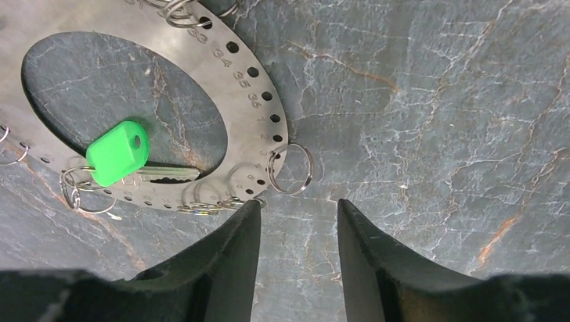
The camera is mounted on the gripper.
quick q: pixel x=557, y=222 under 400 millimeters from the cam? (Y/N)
Y
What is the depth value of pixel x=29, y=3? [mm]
Around 117 millimeters
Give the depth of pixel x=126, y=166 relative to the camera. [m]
Around 0.160 meters
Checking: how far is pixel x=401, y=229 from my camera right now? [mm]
Around 192 millimeters
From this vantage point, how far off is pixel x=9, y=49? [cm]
Around 13.3 centimeters
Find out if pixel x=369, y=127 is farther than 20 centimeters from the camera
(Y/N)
N
